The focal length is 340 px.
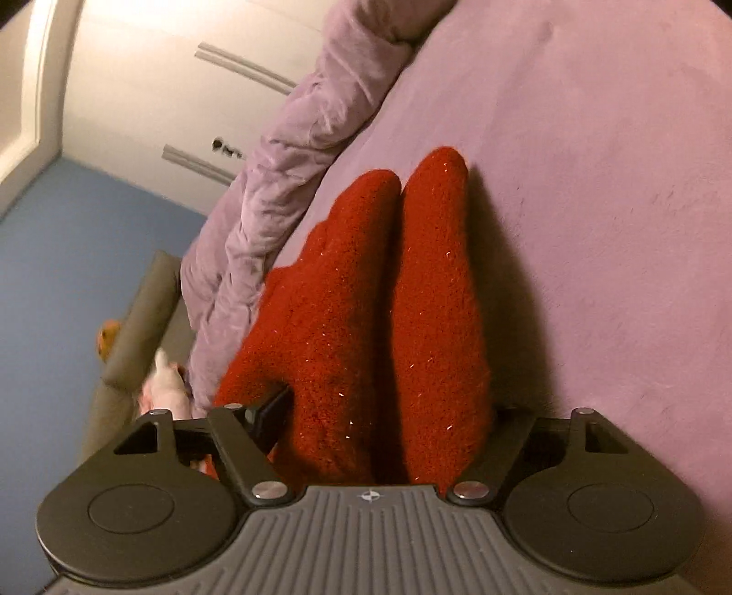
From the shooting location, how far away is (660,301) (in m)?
0.073

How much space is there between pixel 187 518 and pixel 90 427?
1.746 m

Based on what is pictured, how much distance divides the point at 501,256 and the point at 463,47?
12.10 inches

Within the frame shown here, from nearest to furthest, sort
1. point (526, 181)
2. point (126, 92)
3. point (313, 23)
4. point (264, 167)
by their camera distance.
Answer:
1. point (526, 181)
2. point (264, 167)
3. point (313, 23)
4. point (126, 92)

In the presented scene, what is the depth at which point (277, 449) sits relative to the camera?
0.098 m

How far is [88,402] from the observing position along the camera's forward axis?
131.1 centimetres

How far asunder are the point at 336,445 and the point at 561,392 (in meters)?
0.073

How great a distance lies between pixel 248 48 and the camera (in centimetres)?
139.5

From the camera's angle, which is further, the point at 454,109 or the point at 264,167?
the point at 264,167

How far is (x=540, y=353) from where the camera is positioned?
0.111 metres

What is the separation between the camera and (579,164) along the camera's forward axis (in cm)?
11.7

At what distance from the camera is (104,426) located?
1.146 metres

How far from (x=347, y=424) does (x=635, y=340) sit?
0.090 m

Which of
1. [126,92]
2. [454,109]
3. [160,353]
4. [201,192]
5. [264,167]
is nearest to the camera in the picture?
[454,109]

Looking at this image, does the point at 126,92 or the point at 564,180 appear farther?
the point at 126,92

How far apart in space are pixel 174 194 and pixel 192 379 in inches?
75.62

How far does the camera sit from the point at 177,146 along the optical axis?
186.6cm

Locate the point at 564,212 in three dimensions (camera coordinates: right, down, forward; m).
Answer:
(0.080, -0.040, 0.119)

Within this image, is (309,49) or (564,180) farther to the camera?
(309,49)

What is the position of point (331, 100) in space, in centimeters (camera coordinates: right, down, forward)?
(-7.6, -40.5, 56.9)

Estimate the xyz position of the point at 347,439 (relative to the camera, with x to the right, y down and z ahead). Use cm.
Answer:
(-0.7, 3.7, 9.3)

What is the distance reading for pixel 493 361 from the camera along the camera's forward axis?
0.429 ft

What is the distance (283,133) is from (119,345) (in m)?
1.431
